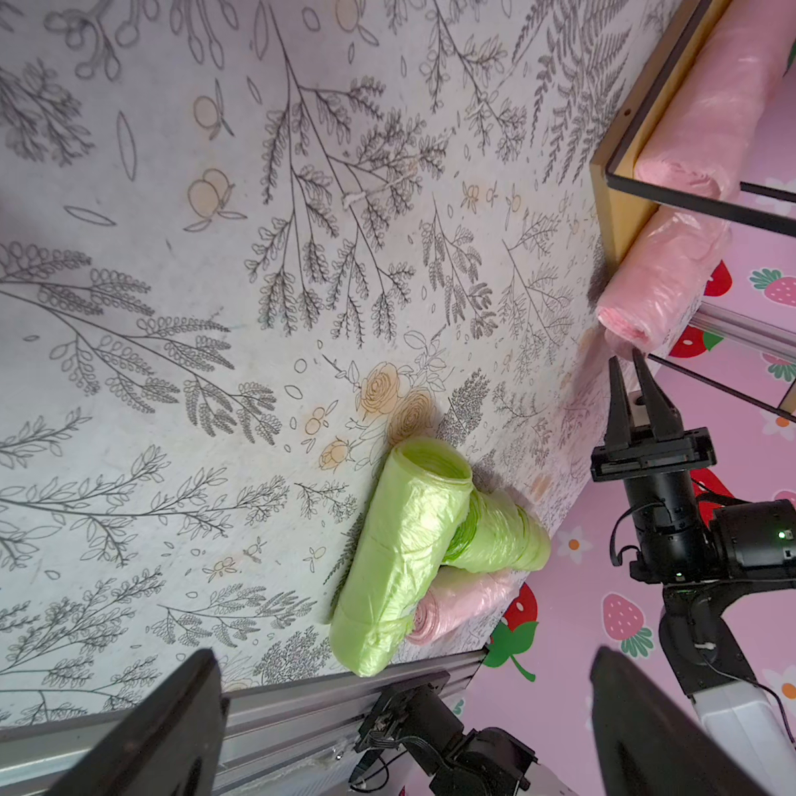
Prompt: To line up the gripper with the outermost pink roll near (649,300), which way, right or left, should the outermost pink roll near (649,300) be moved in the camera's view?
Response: left

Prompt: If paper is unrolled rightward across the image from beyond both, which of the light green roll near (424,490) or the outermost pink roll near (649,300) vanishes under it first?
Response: the light green roll

